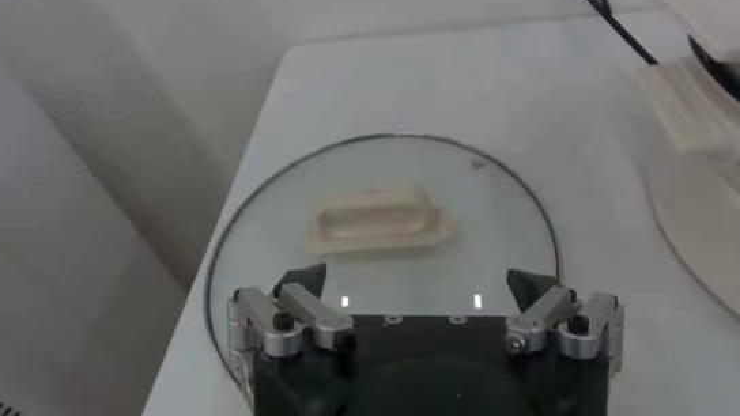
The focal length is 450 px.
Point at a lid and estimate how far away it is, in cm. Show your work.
Location: (393, 278)
Opposite edges: (213, 255), (542, 212)
Apparent size = sqrt((542 - 213)**2 + (255 - 212)**2) = 332 px
Physical size ~ 27.4 cm
Distance from the camera = focal length * physical size / apparent size = 450 * 27.4 / 332 = 37.1 cm
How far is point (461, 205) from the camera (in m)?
0.38
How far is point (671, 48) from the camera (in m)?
0.52
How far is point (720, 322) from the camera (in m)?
0.28
